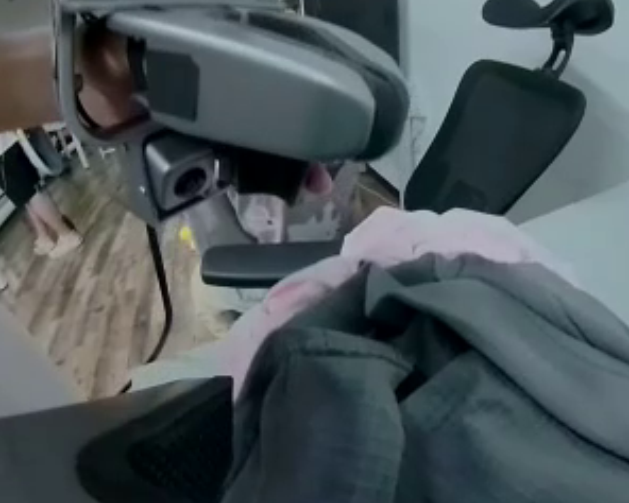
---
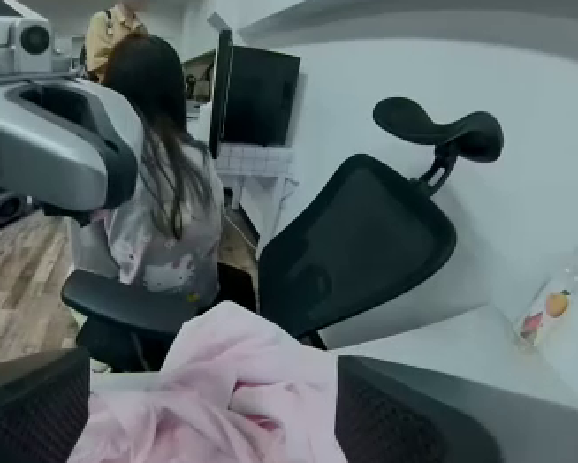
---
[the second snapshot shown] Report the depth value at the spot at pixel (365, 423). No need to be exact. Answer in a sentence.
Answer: The camera is 0.07 m from the spot at pixel (365, 423).
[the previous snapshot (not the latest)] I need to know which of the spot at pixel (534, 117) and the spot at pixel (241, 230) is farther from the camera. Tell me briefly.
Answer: Farther: the spot at pixel (241, 230)
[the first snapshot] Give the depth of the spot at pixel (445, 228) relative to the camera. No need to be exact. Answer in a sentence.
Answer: I'd estimate 0.31 m.
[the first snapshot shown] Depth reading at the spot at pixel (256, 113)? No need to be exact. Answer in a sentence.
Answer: I'd estimate 0.10 m.
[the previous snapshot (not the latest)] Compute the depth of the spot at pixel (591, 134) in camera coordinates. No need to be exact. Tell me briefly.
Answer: Close to 0.58 m.
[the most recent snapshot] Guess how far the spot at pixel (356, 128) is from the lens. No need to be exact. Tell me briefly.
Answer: Maybe 1.05 m.
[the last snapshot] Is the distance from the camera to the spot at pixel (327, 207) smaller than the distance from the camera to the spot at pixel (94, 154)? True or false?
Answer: false
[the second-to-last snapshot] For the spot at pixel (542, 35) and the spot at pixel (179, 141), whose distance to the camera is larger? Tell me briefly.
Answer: The spot at pixel (542, 35), I'd say.
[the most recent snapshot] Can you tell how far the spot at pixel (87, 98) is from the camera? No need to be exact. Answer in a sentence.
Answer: The depth is 0.10 m.
